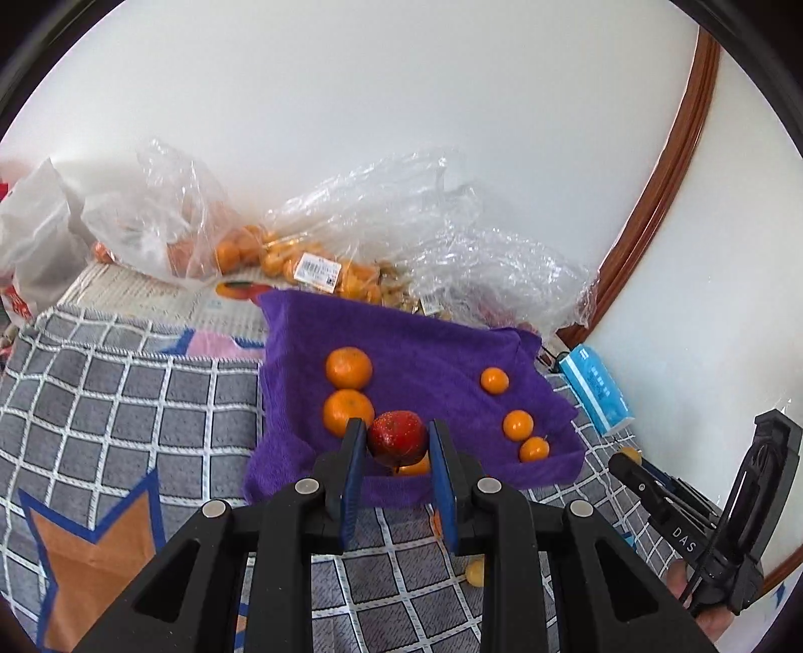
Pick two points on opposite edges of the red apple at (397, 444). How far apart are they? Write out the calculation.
True size ≈ 2.3 cm
Edge pixels: (397, 410), (397, 467)
Size in the image = 467 − 410 = 57 px
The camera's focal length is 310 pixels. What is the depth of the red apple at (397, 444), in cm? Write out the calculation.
Depth = focal length × true size / size in the image = 310 × 2.3 / 57 = 12.5 cm
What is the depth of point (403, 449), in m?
0.113
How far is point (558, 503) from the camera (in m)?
0.272
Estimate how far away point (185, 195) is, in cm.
18.9
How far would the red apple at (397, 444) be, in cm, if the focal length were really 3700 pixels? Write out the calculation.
Depth = focal length × true size / size in the image = 3700 × 2.3 / 57 = 149.3 cm
